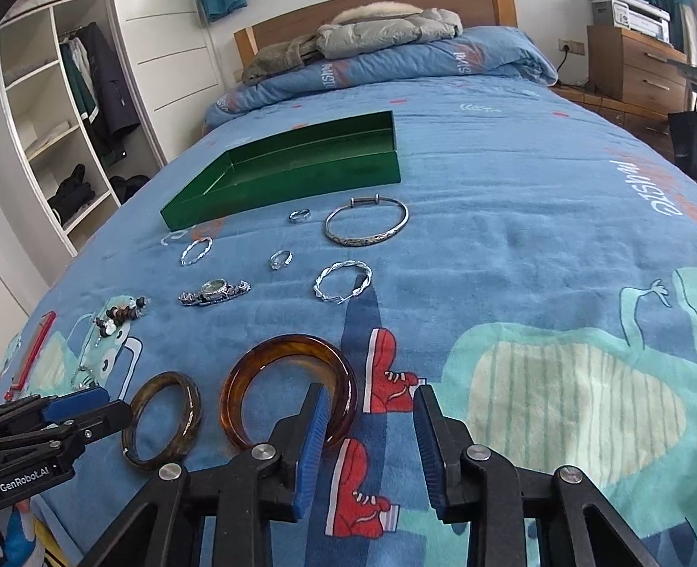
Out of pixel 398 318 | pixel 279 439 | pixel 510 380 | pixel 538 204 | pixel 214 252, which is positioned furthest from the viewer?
pixel 214 252

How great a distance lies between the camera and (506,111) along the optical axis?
51.0 cm

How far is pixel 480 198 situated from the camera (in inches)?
9.96

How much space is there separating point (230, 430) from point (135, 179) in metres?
1.74

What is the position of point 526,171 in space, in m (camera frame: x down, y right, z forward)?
(-0.124, 0.186, 0.283)

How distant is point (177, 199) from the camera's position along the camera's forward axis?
379 mm

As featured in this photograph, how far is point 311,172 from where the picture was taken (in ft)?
1.00

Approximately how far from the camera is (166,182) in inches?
25.82

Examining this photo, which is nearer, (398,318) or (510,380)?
(510,380)

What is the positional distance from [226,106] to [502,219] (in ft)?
4.75

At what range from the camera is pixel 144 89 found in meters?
1.10

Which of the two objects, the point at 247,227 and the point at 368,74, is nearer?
the point at 247,227

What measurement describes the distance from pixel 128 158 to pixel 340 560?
189.9cm

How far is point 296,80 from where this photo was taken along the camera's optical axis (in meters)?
1.14

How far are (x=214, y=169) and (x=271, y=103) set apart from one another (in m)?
0.99

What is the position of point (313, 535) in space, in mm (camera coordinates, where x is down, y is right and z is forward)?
(108, -18, 105)

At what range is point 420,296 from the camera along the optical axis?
18.5cm

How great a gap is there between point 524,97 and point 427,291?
784mm

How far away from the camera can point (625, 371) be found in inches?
4.37

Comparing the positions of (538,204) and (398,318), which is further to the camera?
(538,204)

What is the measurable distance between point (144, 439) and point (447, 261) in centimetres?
24.2

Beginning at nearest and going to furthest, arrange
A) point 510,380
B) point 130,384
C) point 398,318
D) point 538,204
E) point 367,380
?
point 510,380 → point 367,380 → point 398,318 → point 130,384 → point 538,204

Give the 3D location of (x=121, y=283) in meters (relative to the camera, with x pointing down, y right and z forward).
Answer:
(-0.007, -0.286, 0.321)
